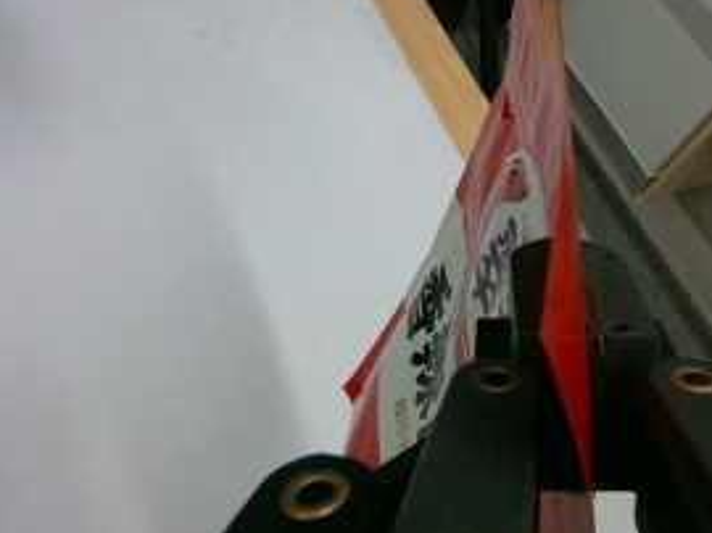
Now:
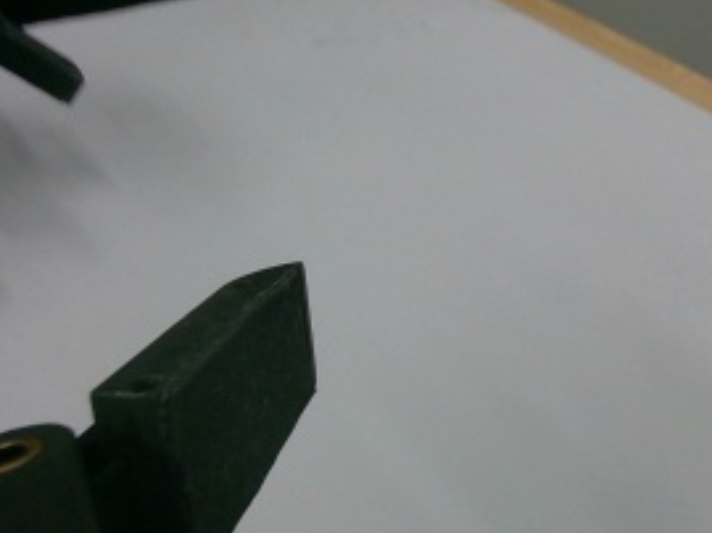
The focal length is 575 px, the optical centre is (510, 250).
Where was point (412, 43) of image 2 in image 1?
[286, 65]
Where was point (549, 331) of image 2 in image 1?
[206, 383]
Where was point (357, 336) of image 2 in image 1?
[38, 332]
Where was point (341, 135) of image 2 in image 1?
[153, 138]
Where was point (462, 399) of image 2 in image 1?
[88, 417]
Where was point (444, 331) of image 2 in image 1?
[117, 353]
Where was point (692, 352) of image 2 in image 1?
[312, 442]
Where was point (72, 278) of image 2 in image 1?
out of view
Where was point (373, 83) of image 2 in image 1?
[220, 94]
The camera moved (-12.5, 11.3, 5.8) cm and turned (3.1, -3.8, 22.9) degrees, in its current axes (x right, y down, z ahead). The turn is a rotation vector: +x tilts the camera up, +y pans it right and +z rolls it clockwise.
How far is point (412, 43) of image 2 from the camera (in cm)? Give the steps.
Match in image 1: (286, 65)
Lens distortion: small
With the camera's turn undone = (286, 65) rotated by (-3.1, 3.8, -22.9) degrees = (284, 192)
Shift in y = 192 − 43 = 149 px
Pixels from centre = 192 − 250 = -58 px
Depth = (focal length × move down − pixels from centre × move ahead) ÷ shift = (575 × 11.3 − (-58) × 5.8) ÷ 149 = (6497.5 − (-336.4)) ÷ 149 = 6833.9 ÷ 149 = 45.9 cm
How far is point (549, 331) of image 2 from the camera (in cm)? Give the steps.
Match in image 1: (206, 383)
Lens distortion: small
With the camera's turn undone = (206, 383) rotated by (-3.1, 3.8, -22.9) degrees = (327, 511)
Shift in x = 327 − 549 = -222 px
Pixels from centre = 327 − 510 = -183 px
Depth = (focal length × move right − pixels from centre × move ahead) ÷ shift = (575 × (-12.5) − (-183) × 5.8) ÷ (-222) = (-7187.5 − (-1061.4)) ÷ (-222) = -6126.1 ÷ (-222) = 27.6 cm
